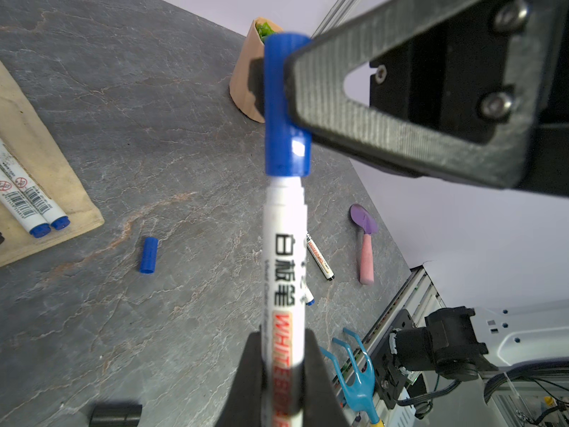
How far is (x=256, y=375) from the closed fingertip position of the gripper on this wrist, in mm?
32

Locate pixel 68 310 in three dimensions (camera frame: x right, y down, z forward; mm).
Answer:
(-185, 77, 199)

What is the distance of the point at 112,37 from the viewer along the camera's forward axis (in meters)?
0.35

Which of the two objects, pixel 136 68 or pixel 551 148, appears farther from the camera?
pixel 136 68

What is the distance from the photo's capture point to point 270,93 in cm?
6.2

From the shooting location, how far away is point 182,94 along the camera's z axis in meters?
0.39

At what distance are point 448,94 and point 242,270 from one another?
28.7 centimetres

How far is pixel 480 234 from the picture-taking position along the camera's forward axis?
2.005ft

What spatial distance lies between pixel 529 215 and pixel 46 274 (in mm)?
831

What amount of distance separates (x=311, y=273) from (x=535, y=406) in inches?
32.50

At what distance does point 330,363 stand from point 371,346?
0.11 m

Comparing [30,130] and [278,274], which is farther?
[30,130]

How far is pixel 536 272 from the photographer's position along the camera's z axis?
1.887ft

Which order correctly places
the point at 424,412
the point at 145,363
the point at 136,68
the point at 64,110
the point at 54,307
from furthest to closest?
the point at 424,412 → the point at 136,68 → the point at 64,110 → the point at 145,363 → the point at 54,307

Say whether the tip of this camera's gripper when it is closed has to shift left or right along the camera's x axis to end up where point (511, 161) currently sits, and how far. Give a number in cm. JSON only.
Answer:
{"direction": "right", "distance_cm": 7.2}

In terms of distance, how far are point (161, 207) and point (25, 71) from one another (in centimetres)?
19.8

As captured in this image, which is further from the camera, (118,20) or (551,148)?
(118,20)

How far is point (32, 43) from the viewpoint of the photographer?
0.27 m

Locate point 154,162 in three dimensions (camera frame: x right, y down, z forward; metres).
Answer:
(-0.170, -0.062, 0.307)

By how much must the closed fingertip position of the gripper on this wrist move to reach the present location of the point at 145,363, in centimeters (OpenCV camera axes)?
(-12.4, 7.9, 12.3)

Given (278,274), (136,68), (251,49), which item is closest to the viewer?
(278,274)

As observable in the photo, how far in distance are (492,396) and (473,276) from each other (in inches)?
10.83

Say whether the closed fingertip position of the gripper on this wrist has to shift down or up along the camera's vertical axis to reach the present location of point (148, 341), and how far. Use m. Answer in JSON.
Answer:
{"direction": "down", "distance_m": 0.065}

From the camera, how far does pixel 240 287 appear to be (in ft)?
1.02

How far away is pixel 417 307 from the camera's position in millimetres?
583

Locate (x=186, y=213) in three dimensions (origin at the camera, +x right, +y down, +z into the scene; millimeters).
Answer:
(-127, 0, 305)

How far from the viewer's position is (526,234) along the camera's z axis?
1.858 ft
